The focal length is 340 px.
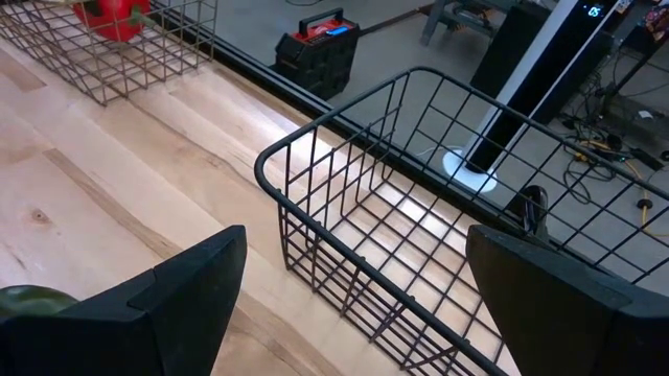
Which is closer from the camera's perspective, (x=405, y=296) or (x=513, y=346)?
(x=513, y=346)

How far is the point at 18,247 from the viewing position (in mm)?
251

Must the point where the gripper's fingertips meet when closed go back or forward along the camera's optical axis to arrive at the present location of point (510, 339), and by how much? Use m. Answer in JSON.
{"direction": "back", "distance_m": 0.023}

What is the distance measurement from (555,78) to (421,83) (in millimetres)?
1067

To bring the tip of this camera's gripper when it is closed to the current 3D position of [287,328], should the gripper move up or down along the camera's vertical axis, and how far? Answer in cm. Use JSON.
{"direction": "down", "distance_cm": 8.8}

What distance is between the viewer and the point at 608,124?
95.96 inches

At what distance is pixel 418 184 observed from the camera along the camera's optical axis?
0.38m

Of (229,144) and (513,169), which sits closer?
(229,144)

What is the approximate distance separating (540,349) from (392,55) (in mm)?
2674

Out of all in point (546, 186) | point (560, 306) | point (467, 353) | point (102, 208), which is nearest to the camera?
point (560, 306)

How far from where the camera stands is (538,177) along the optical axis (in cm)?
190.7

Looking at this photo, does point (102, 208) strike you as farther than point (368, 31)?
No

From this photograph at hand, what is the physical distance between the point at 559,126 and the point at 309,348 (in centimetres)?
268.0

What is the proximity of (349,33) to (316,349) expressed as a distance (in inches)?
68.41

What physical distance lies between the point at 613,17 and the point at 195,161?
2722 millimetres

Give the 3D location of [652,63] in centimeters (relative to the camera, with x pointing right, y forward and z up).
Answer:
(313.5, 329.4, 120.0)

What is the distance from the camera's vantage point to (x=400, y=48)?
2656 mm

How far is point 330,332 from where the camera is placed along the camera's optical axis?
255mm

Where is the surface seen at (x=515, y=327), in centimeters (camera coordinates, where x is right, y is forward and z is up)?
(4.6, 8.4, -3.5)

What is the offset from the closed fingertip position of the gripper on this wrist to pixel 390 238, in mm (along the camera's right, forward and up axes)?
(44, 216, -32)

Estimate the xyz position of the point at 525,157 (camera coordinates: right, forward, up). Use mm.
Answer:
(1143, 2002, 170)

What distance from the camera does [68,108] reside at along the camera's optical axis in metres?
0.36

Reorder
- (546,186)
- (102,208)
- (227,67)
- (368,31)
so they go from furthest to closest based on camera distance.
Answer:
(368,31), (546,186), (227,67), (102,208)

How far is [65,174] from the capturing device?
11.87 inches

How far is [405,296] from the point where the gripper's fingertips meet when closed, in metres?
0.07

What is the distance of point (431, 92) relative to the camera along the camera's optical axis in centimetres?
225.9

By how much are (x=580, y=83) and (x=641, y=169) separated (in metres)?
0.77
